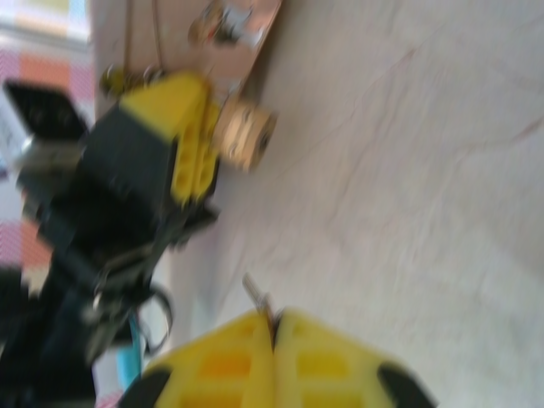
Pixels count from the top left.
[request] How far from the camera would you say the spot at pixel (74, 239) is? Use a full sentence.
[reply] Relative to the camera, the spot at pixel (74, 239) sits at a depth of 15.1 centimeters.
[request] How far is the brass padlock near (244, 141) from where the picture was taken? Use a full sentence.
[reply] In camera coordinates, the brass padlock near (244, 141) has a depth of 16.3 centimeters.
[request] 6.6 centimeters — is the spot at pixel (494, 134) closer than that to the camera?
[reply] Nope
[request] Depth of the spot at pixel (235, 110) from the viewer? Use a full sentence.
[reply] The camera's distance to the spot at pixel (235, 110) comes out to 16.3 centimeters.
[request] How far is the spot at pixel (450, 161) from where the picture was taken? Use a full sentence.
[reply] The photo places the spot at pixel (450, 161) at a depth of 12.1 centimeters.
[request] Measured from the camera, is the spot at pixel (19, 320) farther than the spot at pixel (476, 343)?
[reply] Yep
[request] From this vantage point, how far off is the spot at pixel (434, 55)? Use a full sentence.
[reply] From the viewpoint of this photo, the spot at pixel (434, 55) is 12.5 centimeters away.
